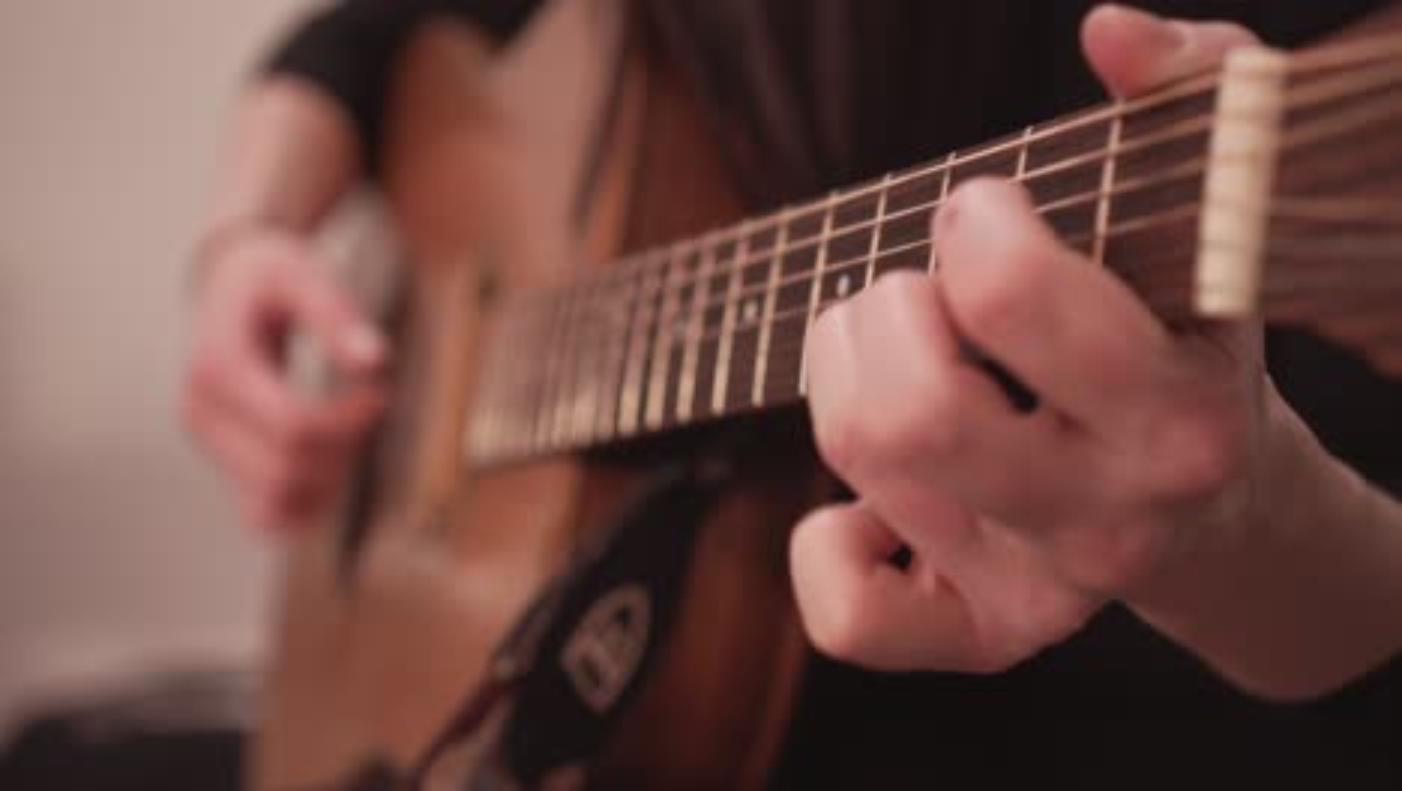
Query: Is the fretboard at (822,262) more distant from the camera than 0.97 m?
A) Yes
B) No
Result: B
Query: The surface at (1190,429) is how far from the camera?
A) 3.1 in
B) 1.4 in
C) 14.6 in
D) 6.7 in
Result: C
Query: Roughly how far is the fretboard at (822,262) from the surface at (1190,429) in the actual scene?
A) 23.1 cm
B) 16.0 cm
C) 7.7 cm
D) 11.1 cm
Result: D
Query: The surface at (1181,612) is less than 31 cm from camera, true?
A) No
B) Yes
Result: A
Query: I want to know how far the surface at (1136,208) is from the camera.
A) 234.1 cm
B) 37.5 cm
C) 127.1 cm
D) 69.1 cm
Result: B
